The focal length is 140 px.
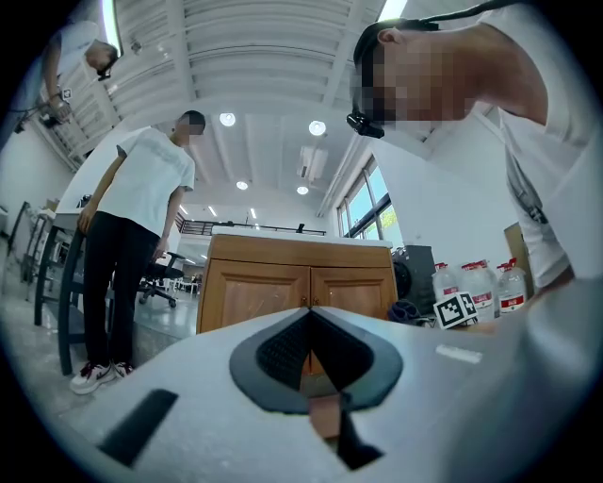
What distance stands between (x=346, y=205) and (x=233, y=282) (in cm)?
618.1

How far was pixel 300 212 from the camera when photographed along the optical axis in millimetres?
6940

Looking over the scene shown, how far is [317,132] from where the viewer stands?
12.832 ft

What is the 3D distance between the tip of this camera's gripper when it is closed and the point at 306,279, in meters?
0.267

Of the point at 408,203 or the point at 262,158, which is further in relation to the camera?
the point at 262,158

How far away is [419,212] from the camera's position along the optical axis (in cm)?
219.8

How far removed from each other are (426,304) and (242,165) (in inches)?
299.36

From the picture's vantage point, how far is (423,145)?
178.5 centimetres

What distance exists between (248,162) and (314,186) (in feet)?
10.653

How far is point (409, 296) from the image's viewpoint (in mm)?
1433

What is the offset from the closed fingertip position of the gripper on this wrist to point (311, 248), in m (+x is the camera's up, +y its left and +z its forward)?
(0.028, -0.012, 0.297)

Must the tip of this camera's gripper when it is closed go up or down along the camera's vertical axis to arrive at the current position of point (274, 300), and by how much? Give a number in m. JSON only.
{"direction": "down", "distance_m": 0.100}

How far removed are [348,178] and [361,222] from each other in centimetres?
187.3

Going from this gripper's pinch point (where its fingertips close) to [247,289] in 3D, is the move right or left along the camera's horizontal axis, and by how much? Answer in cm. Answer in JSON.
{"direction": "left", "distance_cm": 15.4}

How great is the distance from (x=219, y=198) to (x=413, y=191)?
302.09 inches

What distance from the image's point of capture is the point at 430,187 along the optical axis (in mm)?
1937

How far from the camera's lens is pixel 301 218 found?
6.900 m

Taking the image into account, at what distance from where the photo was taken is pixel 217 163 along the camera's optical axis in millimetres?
5657

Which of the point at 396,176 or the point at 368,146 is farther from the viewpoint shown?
the point at 368,146

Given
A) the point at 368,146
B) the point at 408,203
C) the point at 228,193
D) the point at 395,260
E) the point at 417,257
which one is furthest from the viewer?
the point at 228,193

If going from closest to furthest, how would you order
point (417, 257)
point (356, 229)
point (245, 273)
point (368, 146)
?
1. point (245, 273)
2. point (417, 257)
3. point (368, 146)
4. point (356, 229)

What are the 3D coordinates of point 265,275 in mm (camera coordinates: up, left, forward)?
(-94, 102, 356)

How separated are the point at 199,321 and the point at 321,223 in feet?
22.686

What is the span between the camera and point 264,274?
35.6 centimetres

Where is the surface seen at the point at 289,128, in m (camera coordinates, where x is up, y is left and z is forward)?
(3.960, 0.528, 4.291)

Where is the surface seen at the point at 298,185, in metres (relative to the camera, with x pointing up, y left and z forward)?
(2.679, 0.311, 6.704)
